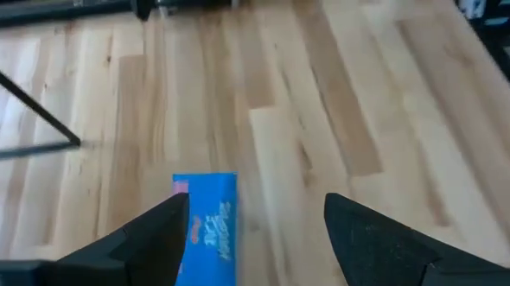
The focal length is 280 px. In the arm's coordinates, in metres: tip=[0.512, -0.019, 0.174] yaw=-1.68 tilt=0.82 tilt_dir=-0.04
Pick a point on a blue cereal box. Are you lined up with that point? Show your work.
Blue cereal box: pixel (207, 268)
Where the gripper would land if lowered straight down: (261, 262)
Gap right in the image ≈ -0.029 m
Gap up in the image ≈ -0.017 m
Image right, in the arm's axes = (cos(yaw), sin(yaw)) = (cos(-1.68), sin(-1.68)) = (-0.109, -0.994)
Image up, in the arm's axes = (-sin(yaw), cos(yaw)) = (0.994, -0.109)
Move = gap right × image right + gap up × image up = -0.029 × (-0.109, -0.994) + (-0.017) × (0.994, -0.109) = (-0.014, 0.031) m
Target = tip + move = (0.512, -0.019) + (-0.014, 0.031) = (0.498, 0.012) m
Distance to move = √((-0.014)² + 0.031²) = 0.034 m
Lined up (within 0.02 m)? 0.034 ≥ 0.02, so no
